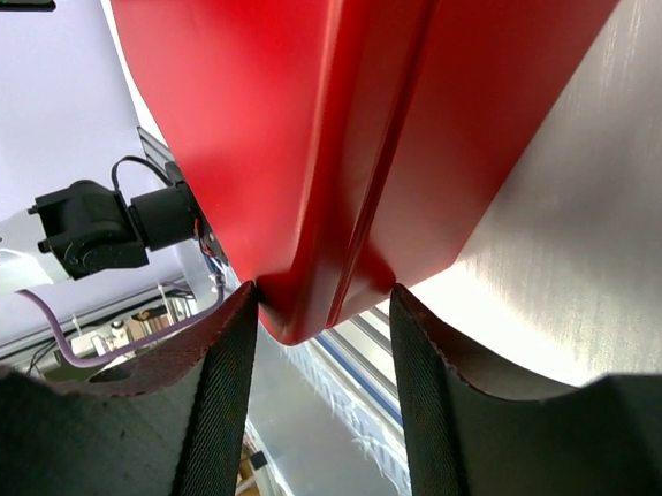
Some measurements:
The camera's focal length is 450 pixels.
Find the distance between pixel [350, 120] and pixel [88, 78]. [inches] roughly 29.6 in
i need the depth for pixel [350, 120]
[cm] roughly 7.1 cm
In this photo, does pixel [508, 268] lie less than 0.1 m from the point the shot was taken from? no
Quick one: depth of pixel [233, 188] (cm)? roughly 12.6 cm
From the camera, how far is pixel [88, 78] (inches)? roughly 26.7 in
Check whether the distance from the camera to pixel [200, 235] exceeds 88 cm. no
